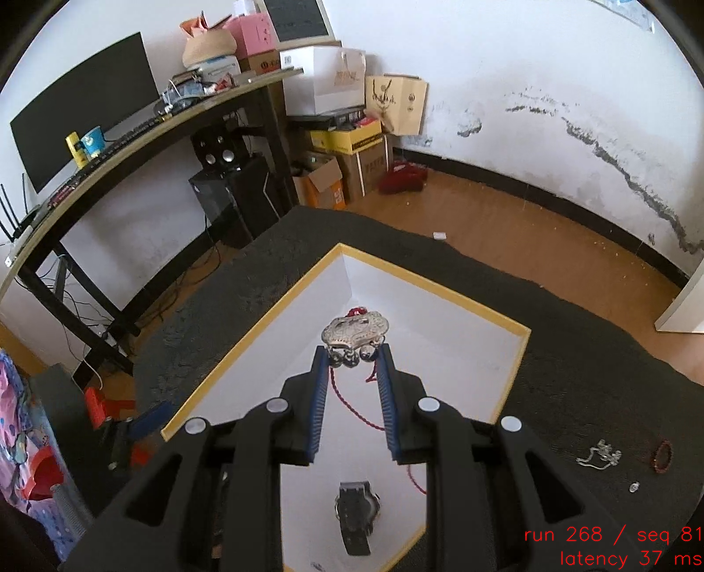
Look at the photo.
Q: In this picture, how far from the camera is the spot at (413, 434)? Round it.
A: Depth: 7 cm.
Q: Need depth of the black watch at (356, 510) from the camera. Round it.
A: Close to 20 cm.
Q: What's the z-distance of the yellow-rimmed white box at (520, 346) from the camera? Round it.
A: About 22 cm from the camera.
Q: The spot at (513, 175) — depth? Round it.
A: 120 cm or so.
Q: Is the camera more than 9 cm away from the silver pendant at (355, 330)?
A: Yes.
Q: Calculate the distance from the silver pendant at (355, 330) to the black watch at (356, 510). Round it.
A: approx 21 cm
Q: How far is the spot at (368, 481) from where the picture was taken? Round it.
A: Approximately 23 cm.
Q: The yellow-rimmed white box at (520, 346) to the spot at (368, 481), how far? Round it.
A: Around 21 cm, point to point.
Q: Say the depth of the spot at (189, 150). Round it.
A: Estimated at 96 cm.
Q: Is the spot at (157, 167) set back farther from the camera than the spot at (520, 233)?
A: No.
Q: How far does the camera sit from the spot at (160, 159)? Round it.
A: The spot at (160, 159) sits about 88 cm away.
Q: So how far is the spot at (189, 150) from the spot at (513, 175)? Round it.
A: That's roughly 166 cm.
